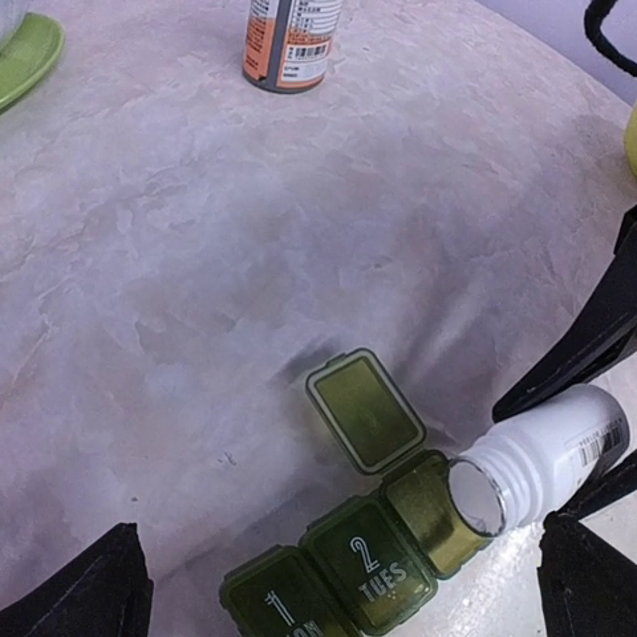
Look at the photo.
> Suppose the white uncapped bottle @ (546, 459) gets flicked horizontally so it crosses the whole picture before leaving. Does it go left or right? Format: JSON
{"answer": "left"}
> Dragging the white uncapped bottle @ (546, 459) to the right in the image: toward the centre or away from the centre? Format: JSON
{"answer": "away from the centre"}
